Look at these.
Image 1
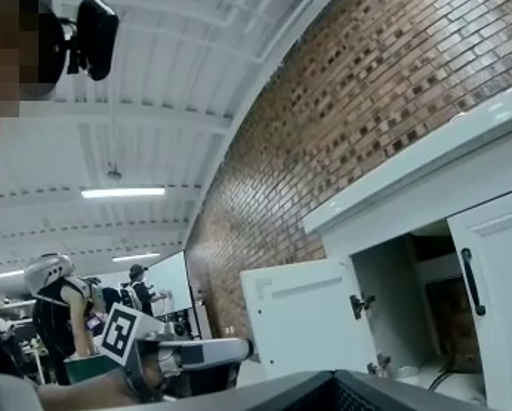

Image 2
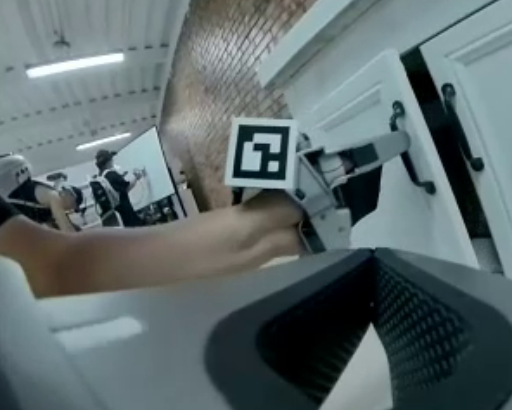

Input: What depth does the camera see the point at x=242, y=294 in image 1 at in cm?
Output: 241.1cm
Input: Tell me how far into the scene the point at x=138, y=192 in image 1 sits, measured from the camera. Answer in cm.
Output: 393.1cm
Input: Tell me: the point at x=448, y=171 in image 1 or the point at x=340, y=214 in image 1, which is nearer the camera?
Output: the point at x=448, y=171 in image 1
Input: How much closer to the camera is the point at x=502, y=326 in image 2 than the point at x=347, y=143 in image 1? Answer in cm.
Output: 108.7cm
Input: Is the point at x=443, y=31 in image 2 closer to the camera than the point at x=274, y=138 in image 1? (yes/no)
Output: yes
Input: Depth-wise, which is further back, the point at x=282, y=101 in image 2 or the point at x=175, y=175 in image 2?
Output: the point at x=175, y=175 in image 2
